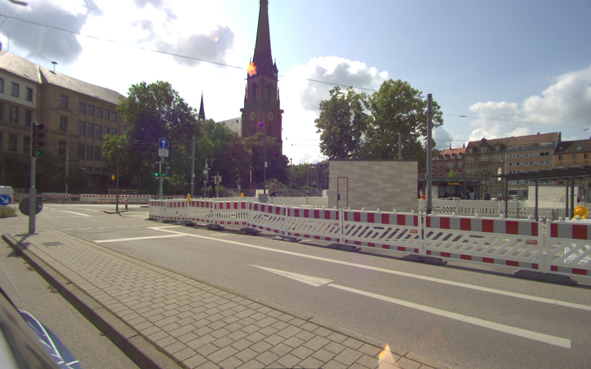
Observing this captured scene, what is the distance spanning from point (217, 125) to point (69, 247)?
5977 centimetres

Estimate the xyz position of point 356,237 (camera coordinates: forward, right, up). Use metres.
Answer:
(11.64, 2.49, -1.99)

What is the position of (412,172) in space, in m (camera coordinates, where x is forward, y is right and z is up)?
(12.68, 5.02, 0.44)

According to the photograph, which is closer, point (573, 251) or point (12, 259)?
point (12, 259)

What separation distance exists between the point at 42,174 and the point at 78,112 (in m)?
17.9

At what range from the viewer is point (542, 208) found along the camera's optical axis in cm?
1676

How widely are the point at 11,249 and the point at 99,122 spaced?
66.5 m

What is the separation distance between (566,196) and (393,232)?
11.2m

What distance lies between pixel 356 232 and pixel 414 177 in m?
3.24

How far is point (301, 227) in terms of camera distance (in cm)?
1486

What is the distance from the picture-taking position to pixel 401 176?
12755 millimetres

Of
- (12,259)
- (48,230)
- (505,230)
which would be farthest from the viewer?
(48,230)

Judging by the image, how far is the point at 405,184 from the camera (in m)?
12.7

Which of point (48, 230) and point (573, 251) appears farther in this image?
point (48, 230)

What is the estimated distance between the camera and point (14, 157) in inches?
1868

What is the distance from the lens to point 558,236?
5.57 m

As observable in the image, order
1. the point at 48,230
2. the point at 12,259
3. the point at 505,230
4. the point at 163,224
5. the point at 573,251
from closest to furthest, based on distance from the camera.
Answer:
the point at 505,230 < the point at 12,259 < the point at 573,251 < the point at 48,230 < the point at 163,224

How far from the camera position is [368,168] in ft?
42.3

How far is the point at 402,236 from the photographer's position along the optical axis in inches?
471

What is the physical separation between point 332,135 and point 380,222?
147 ft

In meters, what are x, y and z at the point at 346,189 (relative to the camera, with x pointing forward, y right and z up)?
(12.97, 2.34, -0.25)

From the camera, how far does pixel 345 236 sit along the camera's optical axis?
39.6ft

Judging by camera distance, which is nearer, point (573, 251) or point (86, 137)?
point (573, 251)
